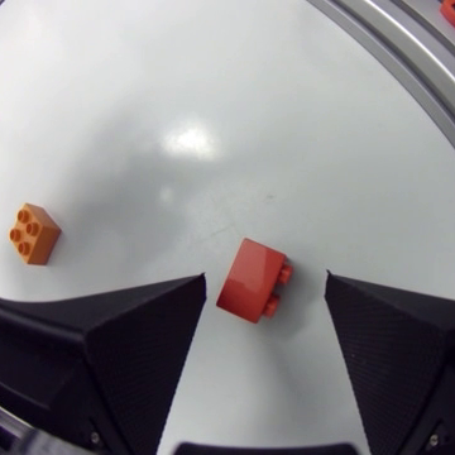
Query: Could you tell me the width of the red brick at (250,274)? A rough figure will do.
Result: 2 cm
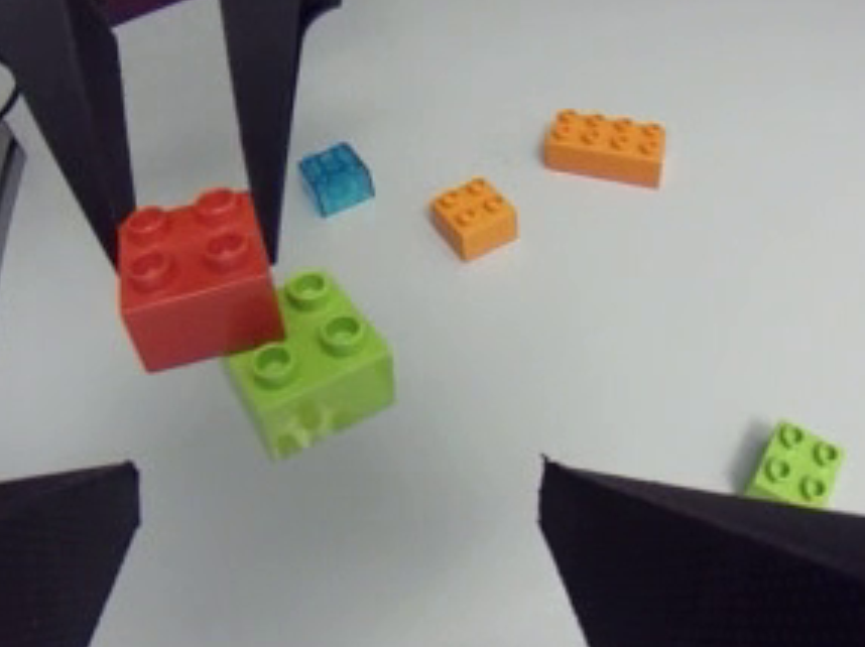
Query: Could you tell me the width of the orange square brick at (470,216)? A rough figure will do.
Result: 4 cm
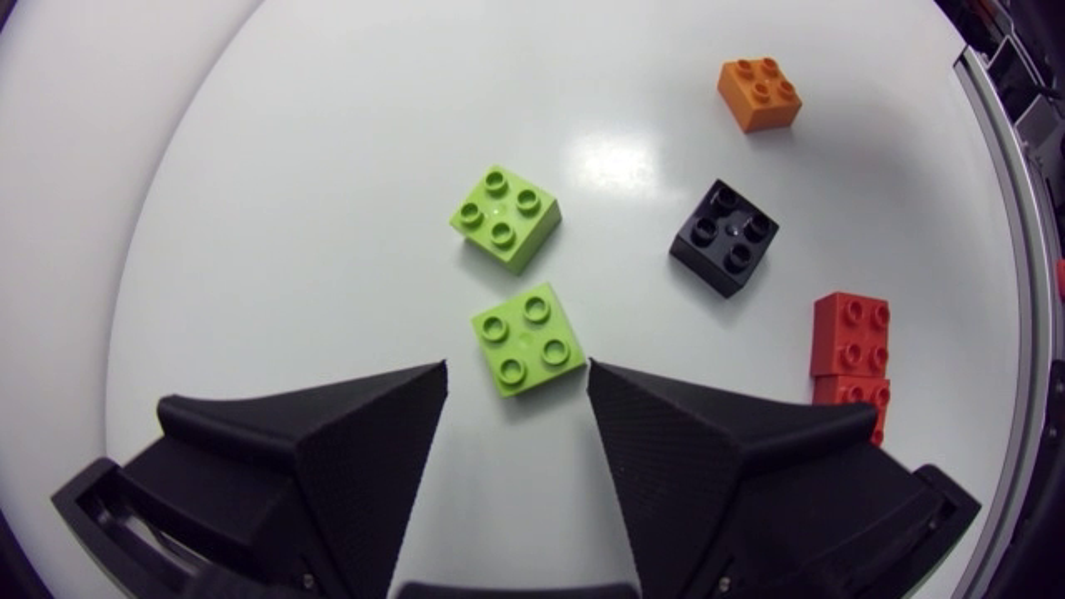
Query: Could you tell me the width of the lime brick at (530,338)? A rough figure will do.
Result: 3 cm
